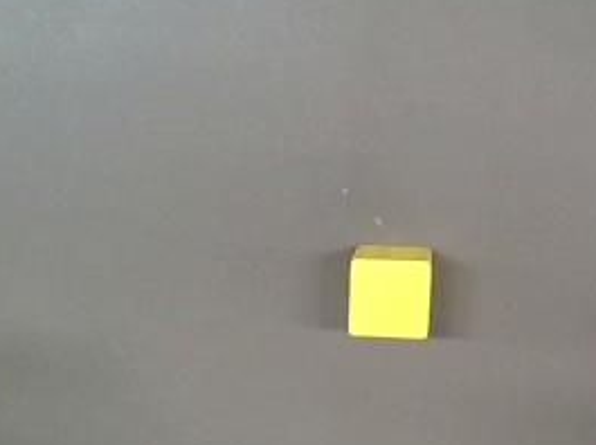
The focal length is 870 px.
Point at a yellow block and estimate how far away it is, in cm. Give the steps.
Location: (392, 279)
Opposite edges: (390, 248), (390, 335)
Size in the image = 335 - 248 = 87 px
Real size ~ 5.4 cm
Distance from the camera = focal length * real size / size in the image = 870 * 5.4 / 87 = 54.0 cm
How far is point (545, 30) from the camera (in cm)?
55.9
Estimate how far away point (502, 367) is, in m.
0.59
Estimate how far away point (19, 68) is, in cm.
57.1
